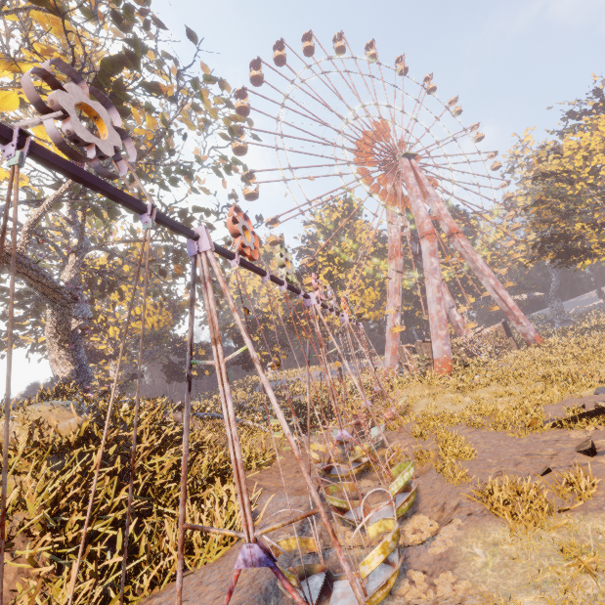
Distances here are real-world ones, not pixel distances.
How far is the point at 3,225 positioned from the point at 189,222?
72.4 feet

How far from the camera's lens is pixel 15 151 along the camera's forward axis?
256cm

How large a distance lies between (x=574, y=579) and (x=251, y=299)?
241 ft

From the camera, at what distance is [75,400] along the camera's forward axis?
43.4 ft

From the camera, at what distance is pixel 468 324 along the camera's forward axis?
37717mm

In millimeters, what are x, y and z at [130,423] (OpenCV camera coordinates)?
(-5939, 4191, 10849)

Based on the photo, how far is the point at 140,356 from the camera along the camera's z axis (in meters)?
3.56

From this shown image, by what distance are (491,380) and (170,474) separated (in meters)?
19.1

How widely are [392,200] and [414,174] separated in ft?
13.4

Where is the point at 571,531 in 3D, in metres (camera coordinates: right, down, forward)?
(4.68, 3.98, 5.35)

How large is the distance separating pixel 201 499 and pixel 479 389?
1694 centimetres

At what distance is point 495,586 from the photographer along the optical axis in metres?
4.99

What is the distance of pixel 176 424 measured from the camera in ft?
43.2

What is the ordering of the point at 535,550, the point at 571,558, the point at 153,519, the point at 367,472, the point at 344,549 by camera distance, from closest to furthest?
1. the point at 571,558
2. the point at 535,550
3. the point at 344,549
4. the point at 153,519
5. the point at 367,472

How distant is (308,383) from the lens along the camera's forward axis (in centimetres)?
1013

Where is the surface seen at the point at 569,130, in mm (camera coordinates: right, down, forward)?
(34818, -22427, 40558)

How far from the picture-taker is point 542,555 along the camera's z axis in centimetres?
504

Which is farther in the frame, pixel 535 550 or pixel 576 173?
pixel 576 173

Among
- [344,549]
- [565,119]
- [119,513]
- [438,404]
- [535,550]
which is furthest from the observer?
[565,119]

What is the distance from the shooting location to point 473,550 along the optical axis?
18.8ft

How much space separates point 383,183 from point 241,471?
40.2 m

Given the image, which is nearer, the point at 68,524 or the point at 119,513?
the point at 68,524

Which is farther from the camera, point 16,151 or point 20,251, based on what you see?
point 20,251
